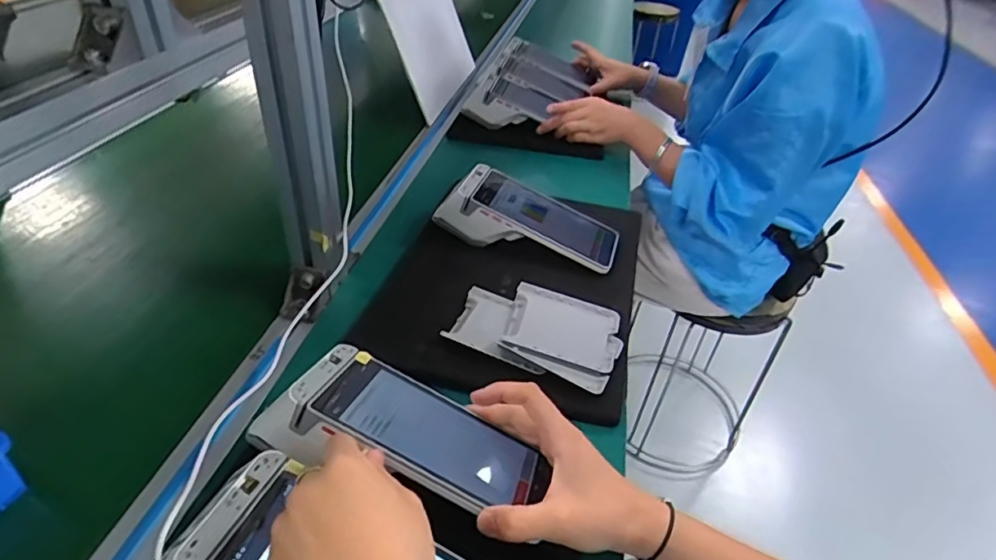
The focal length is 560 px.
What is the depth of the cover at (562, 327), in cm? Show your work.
Edge pixels: (513, 311), (621, 346)
Physical span ≈ 10.6 cm
Span in pixels = sqrt((621 - 513)^2 + (346 - 311)^2) = 114 px
Distance from the camera = focal length * physical span / span in pixels = 560 * 10.6 / 114 = 52.1 cm
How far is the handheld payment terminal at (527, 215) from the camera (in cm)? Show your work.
Edge pixels: (451, 190), (610, 270)
Physical span ≈ 20.4 cm
Span in pixels = sqrt((610 - 451)^2 + (270 - 190)^2) = 178 px
Distance from the camera = focal length * physical span / span in pixels = 560 * 20.4 / 178 = 64.2 cm
